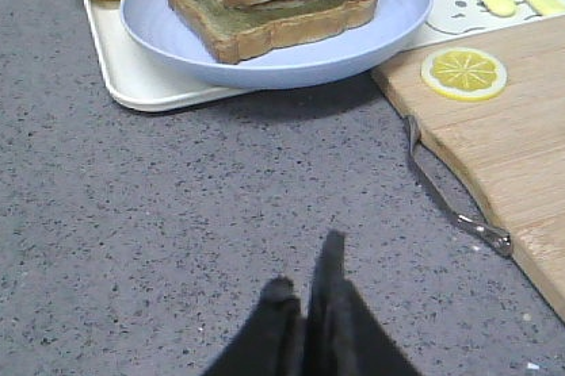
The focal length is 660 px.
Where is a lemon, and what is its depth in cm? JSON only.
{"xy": [461, 73], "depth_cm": 44.6}
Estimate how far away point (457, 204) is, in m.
0.381
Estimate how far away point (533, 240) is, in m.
0.345
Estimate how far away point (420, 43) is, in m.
0.503
